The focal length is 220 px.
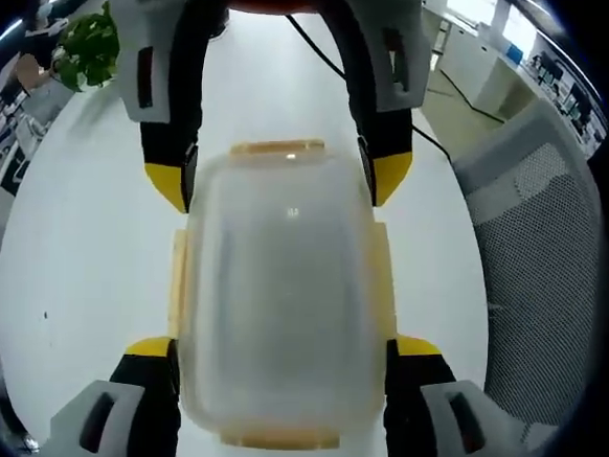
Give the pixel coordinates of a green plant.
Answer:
[87, 47]

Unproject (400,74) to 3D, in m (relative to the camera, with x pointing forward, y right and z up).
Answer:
(0.066, 0.039, 0.061)

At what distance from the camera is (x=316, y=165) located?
7.04 inches

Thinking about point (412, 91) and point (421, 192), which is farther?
point (421, 192)

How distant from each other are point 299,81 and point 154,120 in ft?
0.909

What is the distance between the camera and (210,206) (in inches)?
6.47

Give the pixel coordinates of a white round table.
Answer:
(91, 296)

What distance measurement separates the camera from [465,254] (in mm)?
185

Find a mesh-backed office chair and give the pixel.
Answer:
[540,265]

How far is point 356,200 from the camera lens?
0.559 ft

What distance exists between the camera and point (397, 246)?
187 mm

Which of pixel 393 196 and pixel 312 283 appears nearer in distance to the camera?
pixel 312 283

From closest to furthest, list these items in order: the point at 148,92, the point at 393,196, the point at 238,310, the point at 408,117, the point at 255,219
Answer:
the point at 148,92
the point at 408,117
the point at 238,310
the point at 255,219
the point at 393,196

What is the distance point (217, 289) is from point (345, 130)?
0.704 feet

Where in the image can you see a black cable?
(315, 47)

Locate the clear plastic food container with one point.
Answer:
(283, 296)

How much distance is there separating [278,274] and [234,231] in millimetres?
45

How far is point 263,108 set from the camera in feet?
0.830

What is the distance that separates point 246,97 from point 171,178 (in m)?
0.227

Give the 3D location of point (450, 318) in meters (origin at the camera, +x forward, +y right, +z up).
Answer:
(0.161, 0.138, -0.082)

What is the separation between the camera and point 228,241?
0.505 ft

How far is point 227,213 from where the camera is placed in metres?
0.161
